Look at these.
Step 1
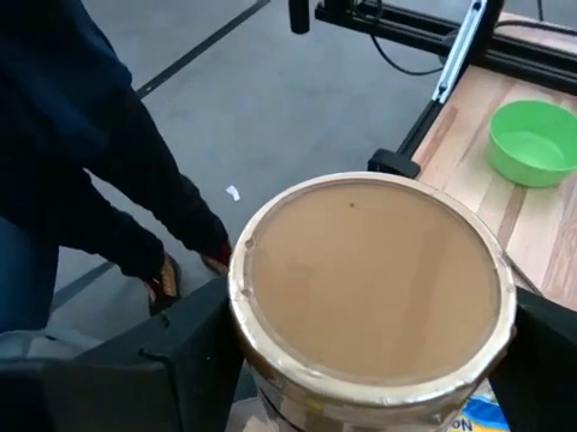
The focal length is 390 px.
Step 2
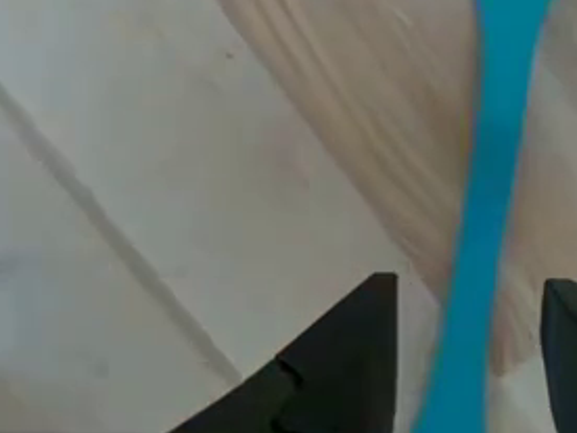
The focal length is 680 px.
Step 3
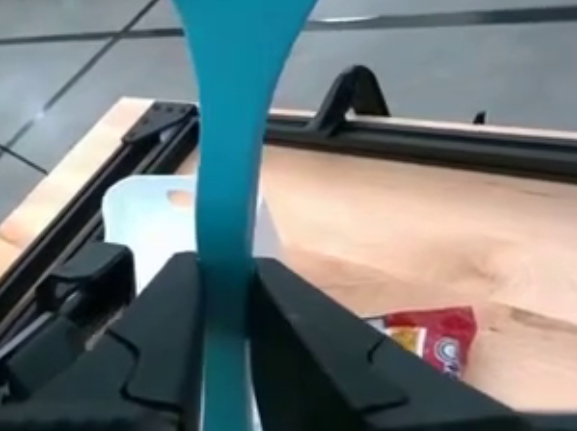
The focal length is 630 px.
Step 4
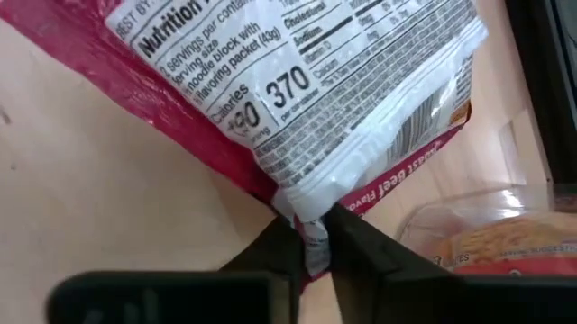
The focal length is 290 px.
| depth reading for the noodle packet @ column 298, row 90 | 2.9 inches |
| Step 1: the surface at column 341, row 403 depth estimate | 2.5 inches |
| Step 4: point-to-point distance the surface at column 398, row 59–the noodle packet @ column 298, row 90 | 1.5 inches |
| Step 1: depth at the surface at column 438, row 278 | 3.1 inches |
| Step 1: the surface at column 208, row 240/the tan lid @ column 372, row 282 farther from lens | the surface at column 208, row 240 |
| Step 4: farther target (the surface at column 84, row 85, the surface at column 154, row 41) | the surface at column 84, row 85 |
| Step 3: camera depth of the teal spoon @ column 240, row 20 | 3.5 inches |
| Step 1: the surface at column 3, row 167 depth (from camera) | 27.5 inches |
